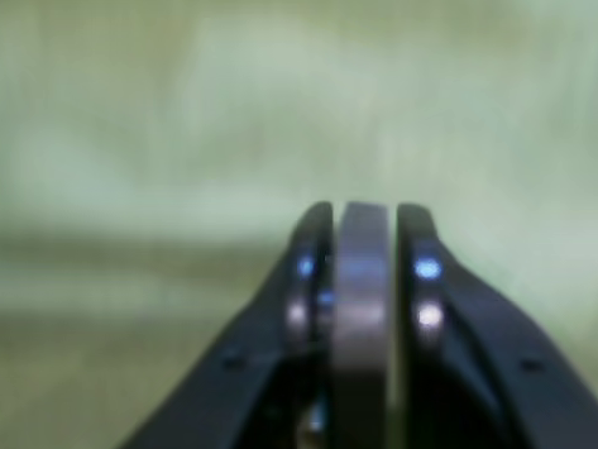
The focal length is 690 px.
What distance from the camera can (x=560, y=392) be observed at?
70 millimetres

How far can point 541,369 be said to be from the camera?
0.244 feet

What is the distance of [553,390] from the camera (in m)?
0.07

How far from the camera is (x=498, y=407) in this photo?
0.07m

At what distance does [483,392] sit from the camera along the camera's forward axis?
74mm

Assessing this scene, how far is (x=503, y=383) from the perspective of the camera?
7.1cm
